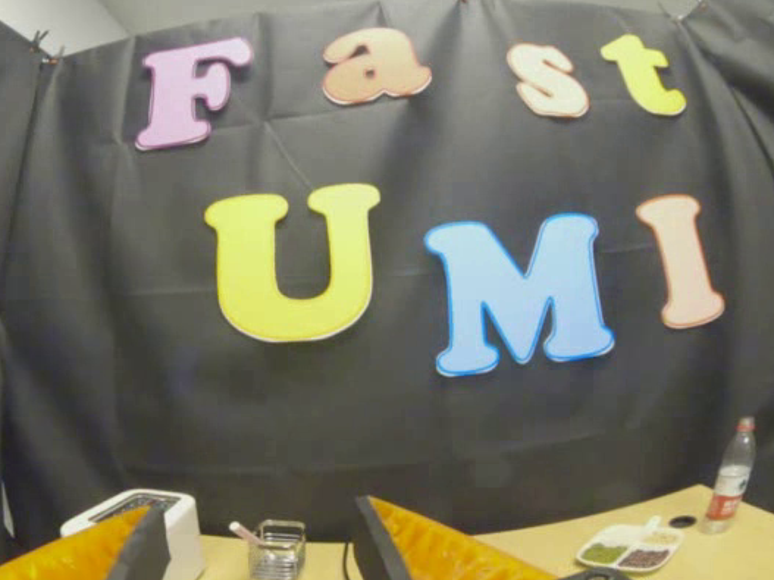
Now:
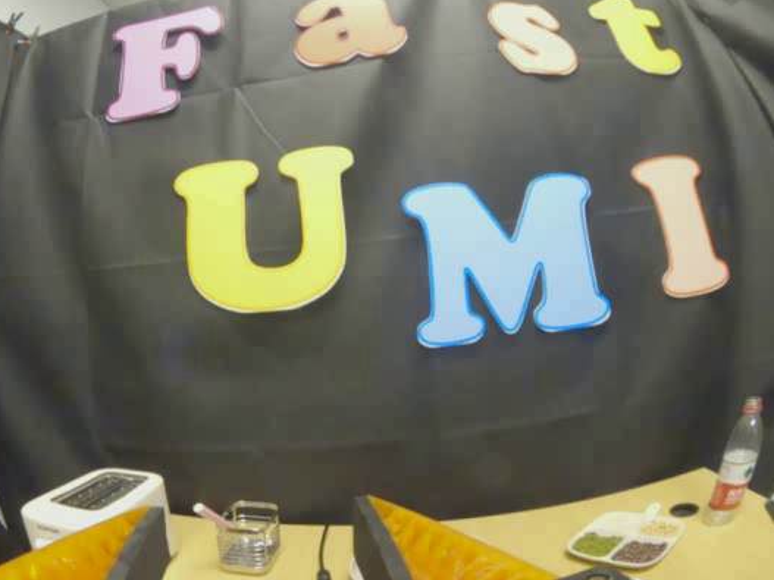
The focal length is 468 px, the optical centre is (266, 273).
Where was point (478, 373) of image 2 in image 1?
[491, 400]
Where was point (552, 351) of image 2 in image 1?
[560, 379]
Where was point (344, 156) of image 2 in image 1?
[371, 194]
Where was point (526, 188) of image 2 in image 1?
[539, 227]
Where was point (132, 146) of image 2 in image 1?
[161, 173]
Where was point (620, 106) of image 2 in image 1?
[627, 147]
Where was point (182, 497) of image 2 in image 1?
[210, 516]
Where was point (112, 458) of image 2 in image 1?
[135, 479]
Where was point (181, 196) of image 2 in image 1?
[211, 226]
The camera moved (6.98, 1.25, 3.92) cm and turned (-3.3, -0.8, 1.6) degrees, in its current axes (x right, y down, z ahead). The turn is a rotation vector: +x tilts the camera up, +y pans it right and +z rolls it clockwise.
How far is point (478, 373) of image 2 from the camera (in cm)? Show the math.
In image 1: (491, 400)
Lens distortion: too large to triangulate
Estimated depth ≈ 76.6 cm
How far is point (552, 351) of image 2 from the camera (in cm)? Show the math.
In image 1: (560, 379)
Lens distortion: too large to triangulate
Estimated depth ≈ 73.2 cm
